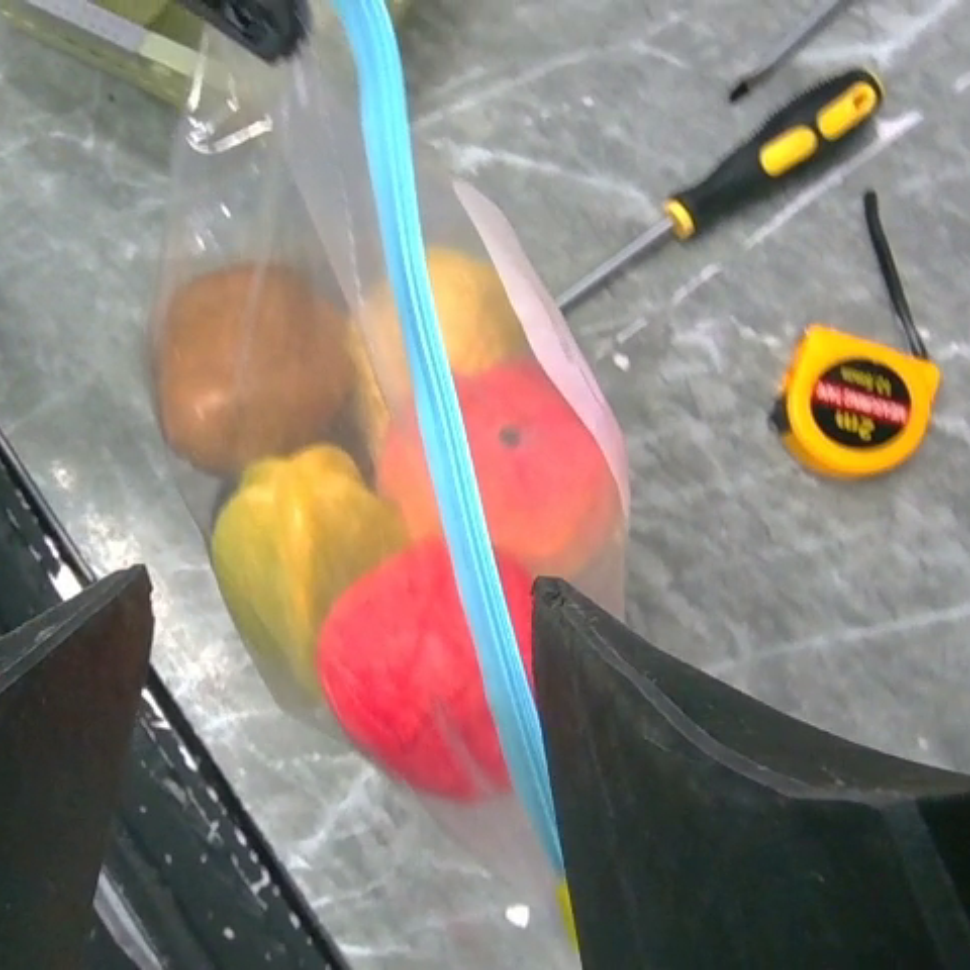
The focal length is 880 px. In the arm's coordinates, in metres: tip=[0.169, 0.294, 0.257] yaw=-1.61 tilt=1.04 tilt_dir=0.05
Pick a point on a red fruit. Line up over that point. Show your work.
Red fruit: pixel (399, 661)
Spot straight below the gripper: (390, 603)
Gap right in the image ~ 0.003 m
Gap up in the image ~ -0.014 m
Image right, in the arm's axes = (cos(yaw), sin(yaw)) = (cos(-1.61), sin(-1.61)) = (-0.039, -0.999)
Image up, in the arm's axes = (-sin(yaw), cos(yaw)) = (0.999, -0.039)
Move = gap right * image right + gap up * image up = 0.003 * (-0.039, -0.999) + (-0.014) * (0.999, -0.039) = (-0.014, -0.002) m
Target = tip + move = (0.169, 0.294) + (-0.014, -0.002) = (0.155, 0.292) m
Length of the move = sqrt((-0.014)**2 + (-0.002)**2) = 0.014 m
Lined up already (within 0.02 m)? 0.014 < 0.02, so yes
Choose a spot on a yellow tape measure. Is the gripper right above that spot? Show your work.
Yellow tape measure: pixel (849, 415)
Spot straight below the gripper: (390, 603)
Gap right in the image ~ 0.172 m
Gap up in the image ~ 0.081 m
Image right, in the arm's axes = (cos(yaw), sin(yaw)) = (cos(-1.61), sin(-1.61)) = (-0.039, -0.999)
Image up, in the arm's axes = (-sin(yaw), cos(yaw)) = (0.999, -0.039)
Move = gap right * image right + gap up * image up = 0.172 * (-0.039, -0.999) + 0.081 * (0.999, -0.039) = (0.074, -0.175) m
Target = tip + move = (0.169, 0.294) + (0.074, -0.175) = (0.243, 0.119) m
Length of the move = sqrt(0.074**2 + (-0.175)**2) = 0.190 m
Lined up (within 0.02 m)? 0.190 >= 0.02, so no
